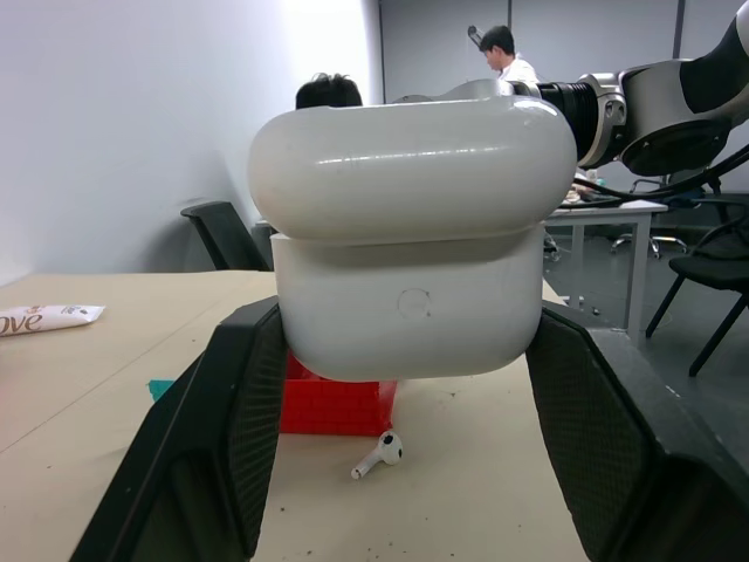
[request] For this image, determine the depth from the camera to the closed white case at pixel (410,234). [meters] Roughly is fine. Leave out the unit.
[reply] 0.07
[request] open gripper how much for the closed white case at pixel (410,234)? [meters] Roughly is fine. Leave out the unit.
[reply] 0.05
